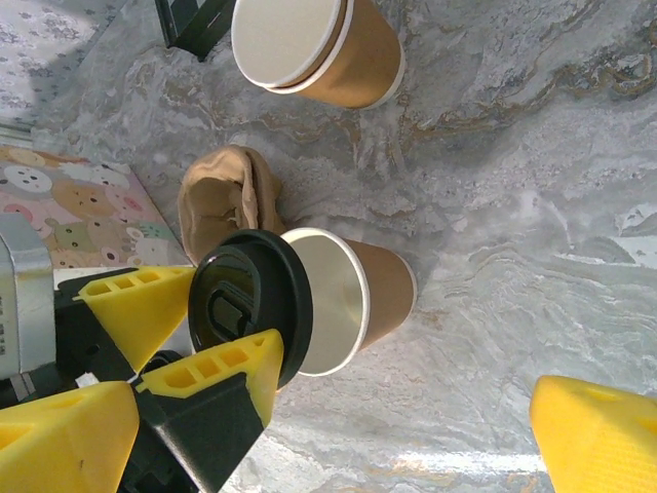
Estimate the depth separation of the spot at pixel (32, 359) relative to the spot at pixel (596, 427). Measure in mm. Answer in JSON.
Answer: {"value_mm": 48}
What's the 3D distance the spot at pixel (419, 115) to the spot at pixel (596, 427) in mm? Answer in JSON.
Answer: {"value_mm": 258}
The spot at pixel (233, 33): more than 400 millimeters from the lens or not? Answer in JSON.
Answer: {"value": false}
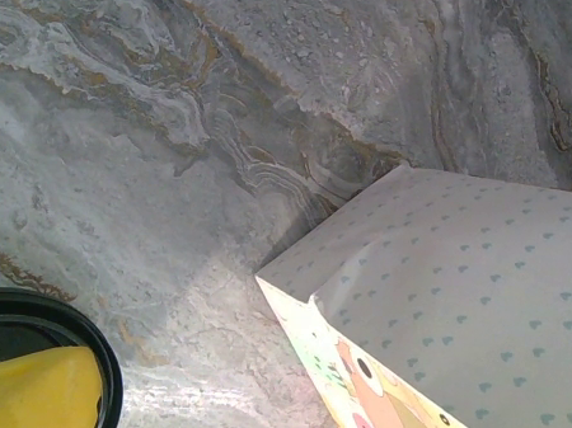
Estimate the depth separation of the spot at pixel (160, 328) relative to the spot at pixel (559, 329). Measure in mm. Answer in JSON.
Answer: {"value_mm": 93}
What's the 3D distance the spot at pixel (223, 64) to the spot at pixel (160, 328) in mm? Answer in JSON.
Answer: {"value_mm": 125}
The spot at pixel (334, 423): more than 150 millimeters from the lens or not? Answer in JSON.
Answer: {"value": true}
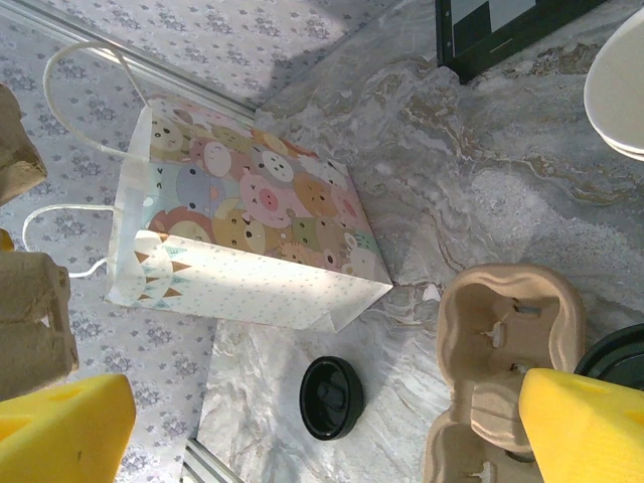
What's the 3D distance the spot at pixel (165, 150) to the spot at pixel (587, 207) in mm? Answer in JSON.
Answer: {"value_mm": 343}
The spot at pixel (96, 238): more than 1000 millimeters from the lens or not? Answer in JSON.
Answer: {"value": false}
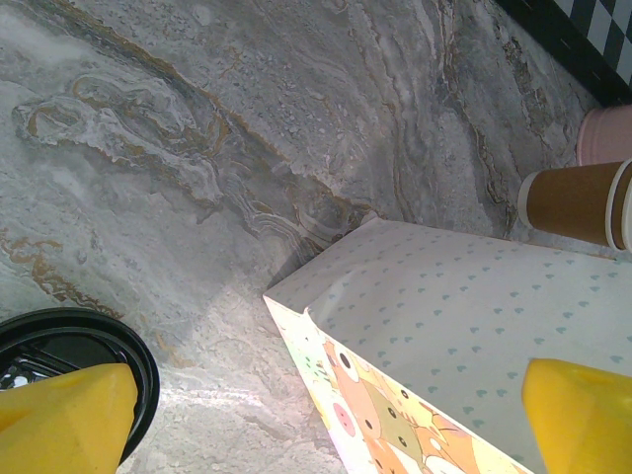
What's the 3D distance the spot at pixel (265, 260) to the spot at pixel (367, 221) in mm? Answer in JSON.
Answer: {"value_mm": 91}
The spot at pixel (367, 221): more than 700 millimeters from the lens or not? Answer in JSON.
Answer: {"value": false}
